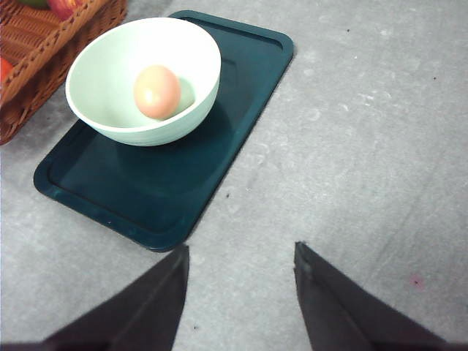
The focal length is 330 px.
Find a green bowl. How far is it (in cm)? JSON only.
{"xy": [103, 73], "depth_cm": 31.3}
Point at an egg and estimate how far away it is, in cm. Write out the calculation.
Pixel: (156, 88)
Edge pixels: (147, 115), (166, 68)
Span in pixels = sqrt((166 - 147)**2 + (115 - 68)**2) = 51 px
Real span ~ 4.9 cm
Depth = focal length * real span / span in pixels = 330 * 4.9 / 51 = 31.7 cm
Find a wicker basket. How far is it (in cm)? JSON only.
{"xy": [25, 34], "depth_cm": 40.4}
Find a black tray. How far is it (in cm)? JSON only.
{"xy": [150, 194], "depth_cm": 29.2}
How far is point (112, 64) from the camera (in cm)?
31.8
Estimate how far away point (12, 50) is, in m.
0.389
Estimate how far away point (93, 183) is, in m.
0.302
